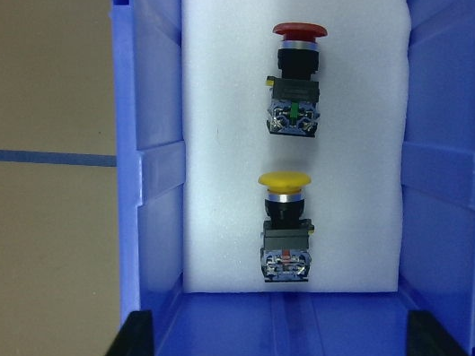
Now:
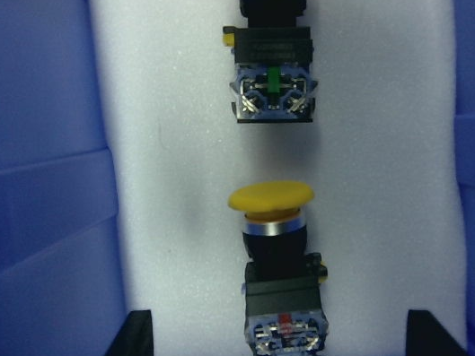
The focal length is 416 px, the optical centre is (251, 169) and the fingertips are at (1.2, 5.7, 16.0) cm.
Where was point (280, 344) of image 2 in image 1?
[281, 269]
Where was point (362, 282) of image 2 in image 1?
[335, 240]
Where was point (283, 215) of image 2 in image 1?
[291, 191]
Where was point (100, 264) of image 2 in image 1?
[174, 212]
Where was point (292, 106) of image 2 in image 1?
[303, 126]
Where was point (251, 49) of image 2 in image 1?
[283, 91]
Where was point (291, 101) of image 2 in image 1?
[303, 124]
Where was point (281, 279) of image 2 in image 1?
[286, 229]
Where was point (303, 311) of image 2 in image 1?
[297, 250]
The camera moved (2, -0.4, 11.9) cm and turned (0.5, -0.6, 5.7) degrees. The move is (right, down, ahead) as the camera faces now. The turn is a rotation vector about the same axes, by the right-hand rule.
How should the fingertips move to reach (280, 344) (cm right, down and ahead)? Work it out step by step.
Match in image 1: (281, 269)
Lens distortion: small
Without the rotation = (281, 269) rotated by (-0.5, 0.6, -5.7) degrees = (295, 269)
Shift in y = 269 - 344 = -75 px
Pixels from centre = 269 - 169 = 100 px
Depth = (focal length * move down - pixels from centre * move ahead) / shift = (416 * (-0.4) - 100 * 11.9) / (-75) = (-166.4 - 1190) / (-75) = -1356.4 / (-75) = 18.1 cm
Right of the camera = (x - centre x) * depth / focal length = (280 - 251) * 18.1 / 416 = 1.3 cm
Down from the camera = (y - centre y) * depth / focal length = (344 - 169) * 18.1 / 416 = 7.6 cm
From the fingertips = (right, down, depth) - fingertips = (1.3, 7.6, 18.1) - (1.2, 5.7, 16.0) = (0.1, 1.9, 2.1) cm
Between the fingers? no
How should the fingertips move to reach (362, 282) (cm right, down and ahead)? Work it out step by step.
Match in image 1: (335, 240)
Lens distortion: small
Without the rotation = (335, 240) rotated by (-0.5, 0.6, -5.7) degrees = (347, 235)
Shift in y = 235 - 282 = -47 px
Pixels from centre = 235 - 169 = 66 px
Depth = (focal length * move down - pixels from centre * move ahead) / shift = (416 * (-0.4) - 66 * 11.9) / (-47) = (-166.4 - 785.4) / (-47) = -951.8 / (-47) = 20.3 cm
Right of the camera = (x - centre x) * depth / focal length = (362 - 251) * 20.3 / 416 = 5.4 cm
Down from the camera = (y - centre y) * depth / focal length = (282 - 169) * 20.3 / 416 = 5.5 cm
From the fingertips = (right, down, depth) - fingertips = (5.4, 5.5, 20.3) - (1.2, 5.7, 16.0) = (4.2, -0.2, 4.3) cm
Between the fingers? no
